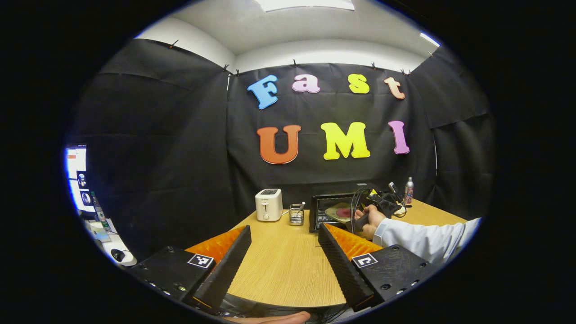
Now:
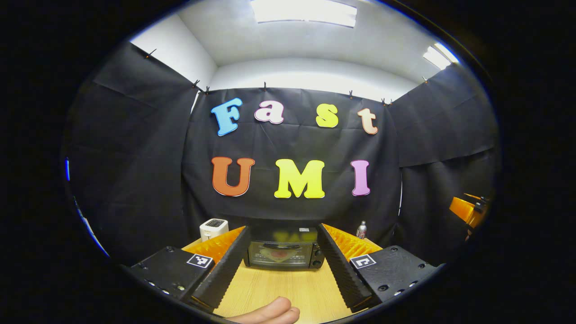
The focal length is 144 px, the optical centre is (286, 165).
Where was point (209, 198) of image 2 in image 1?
[257, 169]
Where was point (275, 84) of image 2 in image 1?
[303, 61]
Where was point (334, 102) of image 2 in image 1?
[361, 73]
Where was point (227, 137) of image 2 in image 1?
[269, 109]
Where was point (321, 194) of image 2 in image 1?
[367, 153]
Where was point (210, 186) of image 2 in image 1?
[258, 157]
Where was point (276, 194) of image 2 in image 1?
[325, 156]
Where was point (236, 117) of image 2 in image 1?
[274, 91]
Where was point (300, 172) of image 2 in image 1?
[345, 133]
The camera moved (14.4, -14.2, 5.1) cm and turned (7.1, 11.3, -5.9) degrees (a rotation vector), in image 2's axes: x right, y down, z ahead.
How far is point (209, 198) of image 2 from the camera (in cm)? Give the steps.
Match in image 1: (257, 169)
Lens distortion: too large to triangulate
Estimated depth ≈ 89.4 cm
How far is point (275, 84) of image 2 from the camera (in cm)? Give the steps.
Match in image 1: (303, 61)
Lens distortion: too large to triangulate
Estimated depth ≈ 118.8 cm
